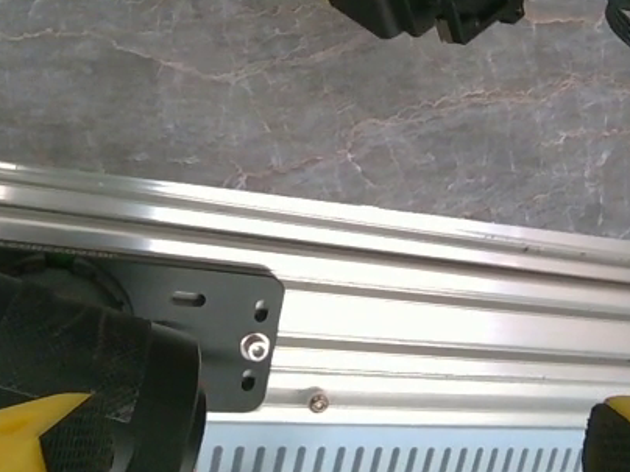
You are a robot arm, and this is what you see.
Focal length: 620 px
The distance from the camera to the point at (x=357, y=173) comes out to 30.1 cm.
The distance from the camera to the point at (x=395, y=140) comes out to 30.3 cm.
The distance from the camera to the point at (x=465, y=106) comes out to 30.9 cm.
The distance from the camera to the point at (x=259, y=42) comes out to 27.2 cm.
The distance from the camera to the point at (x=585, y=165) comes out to 34.0 cm.
